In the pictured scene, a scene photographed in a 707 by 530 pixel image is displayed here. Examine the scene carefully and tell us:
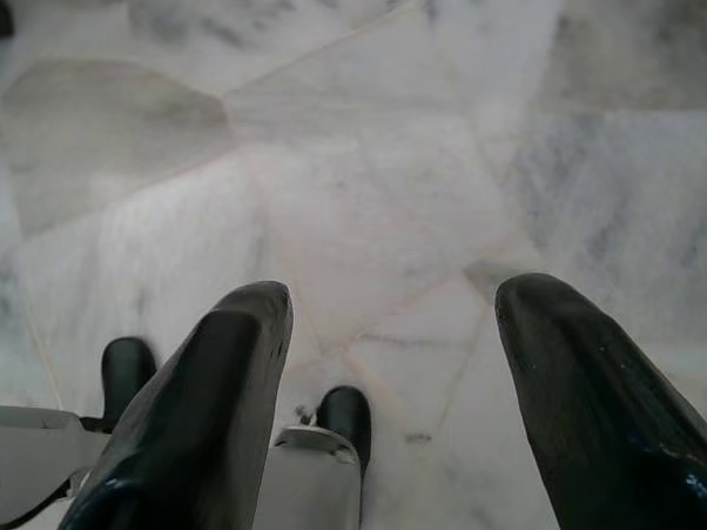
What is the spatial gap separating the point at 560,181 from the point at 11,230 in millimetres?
785

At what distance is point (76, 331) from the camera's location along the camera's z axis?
2.191 feet

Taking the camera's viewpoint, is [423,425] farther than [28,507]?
Yes

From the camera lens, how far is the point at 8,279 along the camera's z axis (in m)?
0.680

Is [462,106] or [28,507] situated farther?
[462,106]

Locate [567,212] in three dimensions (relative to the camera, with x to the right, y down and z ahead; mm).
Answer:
(294, -73, 645)

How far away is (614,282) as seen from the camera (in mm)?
636

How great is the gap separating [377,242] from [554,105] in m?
0.316

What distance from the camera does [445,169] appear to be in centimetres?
66.0

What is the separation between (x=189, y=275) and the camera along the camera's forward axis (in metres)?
0.665

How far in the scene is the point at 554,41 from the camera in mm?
666

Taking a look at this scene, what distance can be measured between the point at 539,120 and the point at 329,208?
1.050 feet

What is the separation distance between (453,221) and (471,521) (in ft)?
1.299

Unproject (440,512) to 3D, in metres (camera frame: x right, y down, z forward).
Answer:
(0.115, 0.324, 0.627)

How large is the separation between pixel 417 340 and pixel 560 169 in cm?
30.8

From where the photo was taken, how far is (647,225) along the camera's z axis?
0.638 metres

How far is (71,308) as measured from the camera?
2.201 feet

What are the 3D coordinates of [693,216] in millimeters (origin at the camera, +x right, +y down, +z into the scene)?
(461, -65, 634)

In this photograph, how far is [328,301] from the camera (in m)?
0.654

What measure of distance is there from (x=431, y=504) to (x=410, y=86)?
0.573 meters
